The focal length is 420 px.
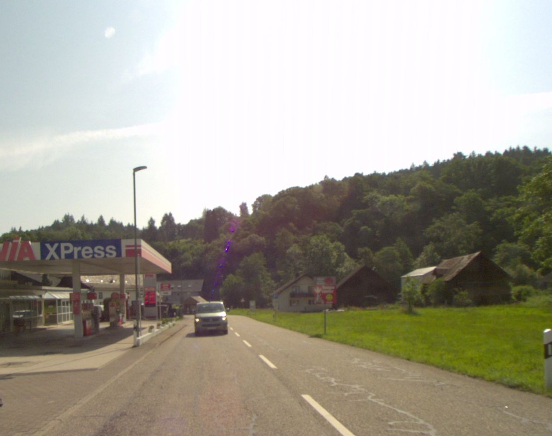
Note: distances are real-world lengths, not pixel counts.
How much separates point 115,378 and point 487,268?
5853cm

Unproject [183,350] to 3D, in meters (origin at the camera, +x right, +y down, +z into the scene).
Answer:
(-3.68, 5.15, 15.45)

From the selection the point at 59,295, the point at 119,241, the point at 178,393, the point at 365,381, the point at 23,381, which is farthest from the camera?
the point at 59,295

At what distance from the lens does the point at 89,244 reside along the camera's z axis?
66.4ft

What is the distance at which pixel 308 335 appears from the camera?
71.8 ft

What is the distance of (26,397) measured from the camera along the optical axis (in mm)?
7368

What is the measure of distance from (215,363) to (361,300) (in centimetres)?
6061

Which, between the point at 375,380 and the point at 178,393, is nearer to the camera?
the point at 178,393

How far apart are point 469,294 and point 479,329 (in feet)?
110

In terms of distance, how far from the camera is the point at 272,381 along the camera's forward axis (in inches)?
321

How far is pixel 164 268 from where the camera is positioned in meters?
29.4

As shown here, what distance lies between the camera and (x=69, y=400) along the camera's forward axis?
693 centimetres

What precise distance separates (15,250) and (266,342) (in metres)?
13.6

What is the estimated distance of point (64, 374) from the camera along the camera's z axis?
10001 millimetres

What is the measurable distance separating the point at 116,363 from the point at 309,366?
6.19 meters

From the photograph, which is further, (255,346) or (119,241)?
(119,241)

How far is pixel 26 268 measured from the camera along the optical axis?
2627 centimetres

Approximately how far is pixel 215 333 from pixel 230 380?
1553cm

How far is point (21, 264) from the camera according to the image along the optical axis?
2304cm

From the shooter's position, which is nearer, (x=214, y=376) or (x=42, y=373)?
(x=214, y=376)

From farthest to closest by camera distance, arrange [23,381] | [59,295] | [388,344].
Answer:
[59,295]
[388,344]
[23,381]

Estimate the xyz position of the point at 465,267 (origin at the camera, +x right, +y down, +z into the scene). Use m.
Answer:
(23.80, 7.01, 58.49)

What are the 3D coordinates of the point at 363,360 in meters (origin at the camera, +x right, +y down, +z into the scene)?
(2.44, 4.07, 11.84)
